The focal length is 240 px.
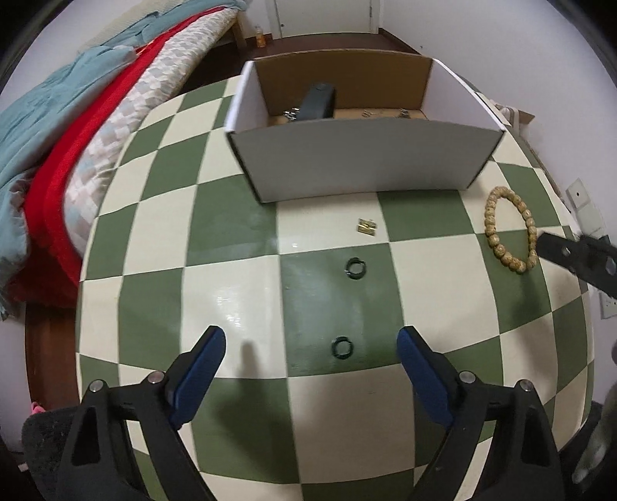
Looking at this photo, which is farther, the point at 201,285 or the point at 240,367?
the point at 201,285

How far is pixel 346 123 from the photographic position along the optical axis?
109 mm

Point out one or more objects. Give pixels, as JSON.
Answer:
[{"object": "dark ring", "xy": [341, 348]}]

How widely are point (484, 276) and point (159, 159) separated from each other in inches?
13.40

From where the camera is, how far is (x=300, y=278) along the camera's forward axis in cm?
15.4

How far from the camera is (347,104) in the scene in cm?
20.5

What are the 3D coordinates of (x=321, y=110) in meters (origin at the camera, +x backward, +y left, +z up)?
(-0.141, -0.007, 0.106)

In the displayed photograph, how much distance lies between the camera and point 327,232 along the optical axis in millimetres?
164

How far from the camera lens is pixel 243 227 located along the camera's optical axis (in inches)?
6.72

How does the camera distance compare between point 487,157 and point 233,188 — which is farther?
point 233,188

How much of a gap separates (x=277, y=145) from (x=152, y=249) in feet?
0.46

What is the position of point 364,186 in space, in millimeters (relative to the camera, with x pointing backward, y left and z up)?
(-165, -40, 55)

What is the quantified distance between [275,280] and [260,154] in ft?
0.26

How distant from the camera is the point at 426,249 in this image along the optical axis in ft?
0.50

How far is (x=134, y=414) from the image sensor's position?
51 millimetres

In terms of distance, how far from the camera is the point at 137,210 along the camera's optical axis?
19.1cm

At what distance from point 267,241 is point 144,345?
130mm
